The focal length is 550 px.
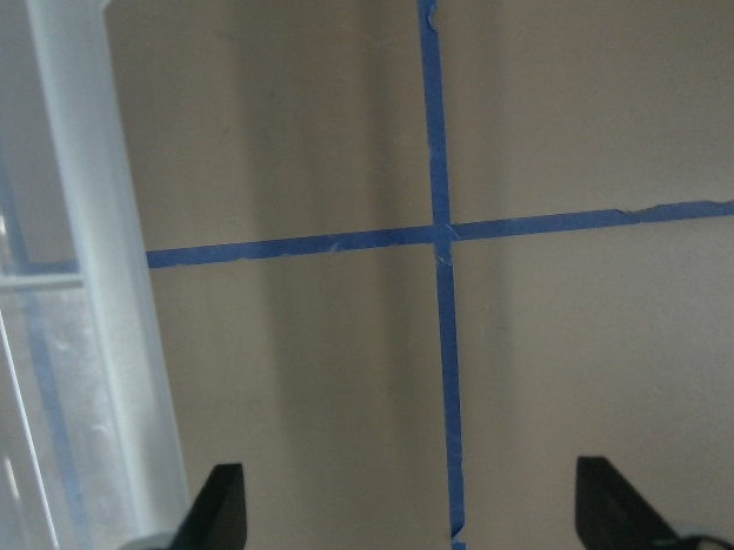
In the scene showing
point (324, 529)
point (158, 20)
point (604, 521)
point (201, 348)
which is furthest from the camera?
point (324, 529)

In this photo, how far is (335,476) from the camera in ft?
1.132

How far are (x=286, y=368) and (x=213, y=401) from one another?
4.9cm

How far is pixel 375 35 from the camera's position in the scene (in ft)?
0.951

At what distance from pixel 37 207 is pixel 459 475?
296 mm

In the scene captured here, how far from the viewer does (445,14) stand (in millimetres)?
289

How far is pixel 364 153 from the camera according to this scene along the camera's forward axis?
0.303 meters

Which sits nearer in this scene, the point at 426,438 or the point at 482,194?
the point at 482,194

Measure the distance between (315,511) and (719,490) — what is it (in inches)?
10.51

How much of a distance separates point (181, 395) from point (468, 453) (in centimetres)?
18.1

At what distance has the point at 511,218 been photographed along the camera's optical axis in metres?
0.315

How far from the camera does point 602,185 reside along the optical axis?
12.32 inches

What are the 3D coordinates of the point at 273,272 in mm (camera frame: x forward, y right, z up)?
(315, -54, 2)

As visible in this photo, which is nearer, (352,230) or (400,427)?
(352,230)

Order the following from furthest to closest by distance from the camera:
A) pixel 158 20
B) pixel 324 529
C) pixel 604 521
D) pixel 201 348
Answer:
pixel 324 529 > pixel 201 348 > pixel 158 20 > pixel 604 521

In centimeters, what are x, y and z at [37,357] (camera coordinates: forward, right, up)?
(31.8, -19.2, -4.8)

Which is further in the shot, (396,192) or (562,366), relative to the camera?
(562,366)

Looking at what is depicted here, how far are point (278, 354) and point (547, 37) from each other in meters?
0.233

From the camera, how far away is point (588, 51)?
296 millimetres

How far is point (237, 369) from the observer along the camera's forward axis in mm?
327

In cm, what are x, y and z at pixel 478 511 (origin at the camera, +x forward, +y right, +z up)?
(35.6, 7.2, -15.4)

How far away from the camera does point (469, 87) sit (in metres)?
0.298

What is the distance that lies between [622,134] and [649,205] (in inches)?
1.75
